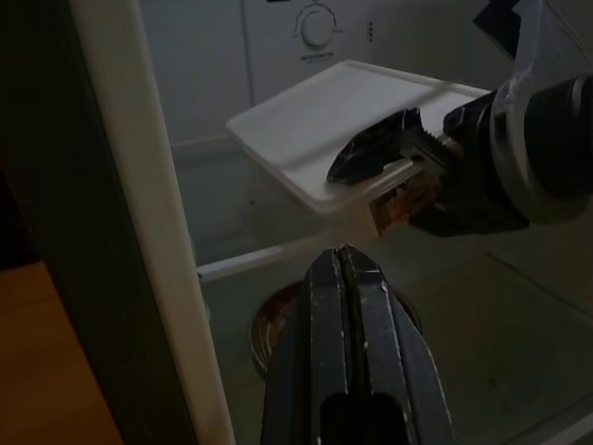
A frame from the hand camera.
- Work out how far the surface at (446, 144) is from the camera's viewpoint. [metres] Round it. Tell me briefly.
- The camera is 0.20m from the surface at (446, 144).
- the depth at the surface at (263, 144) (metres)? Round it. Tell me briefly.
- It's roughly 0.34m from the lens.
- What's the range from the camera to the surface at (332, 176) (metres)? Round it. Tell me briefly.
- About 0.25m from the camera.
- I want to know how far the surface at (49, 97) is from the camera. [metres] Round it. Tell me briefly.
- 0.12m, roughly.
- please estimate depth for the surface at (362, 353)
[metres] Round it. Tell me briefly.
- 0.07m from the camera.
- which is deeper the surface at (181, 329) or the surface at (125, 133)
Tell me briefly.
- The farther one is the surface at (181, 329).
